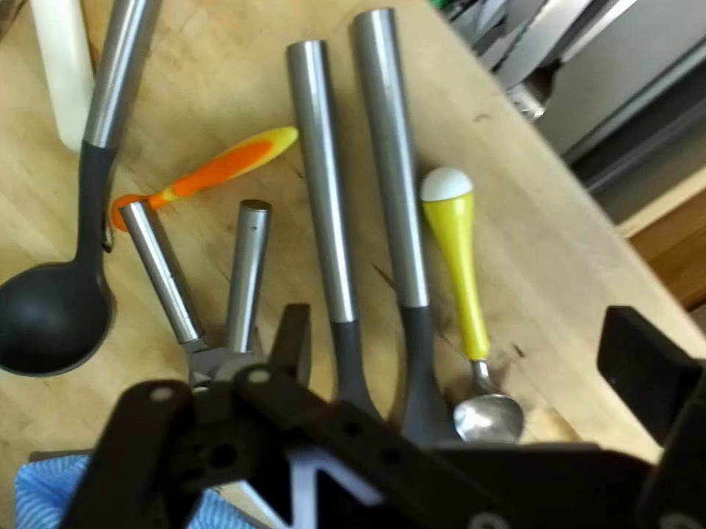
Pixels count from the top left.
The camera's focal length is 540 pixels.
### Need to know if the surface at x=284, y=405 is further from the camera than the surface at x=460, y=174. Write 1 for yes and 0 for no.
0

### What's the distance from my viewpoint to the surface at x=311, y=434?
9.0 centimetres

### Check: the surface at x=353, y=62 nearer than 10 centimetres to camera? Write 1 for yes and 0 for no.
0

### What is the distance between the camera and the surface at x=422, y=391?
33.9 centimetres

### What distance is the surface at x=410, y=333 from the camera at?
32.6 centimetres

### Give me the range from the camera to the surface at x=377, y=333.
35.6 centimetres

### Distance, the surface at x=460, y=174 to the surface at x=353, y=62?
8.5 centimetres

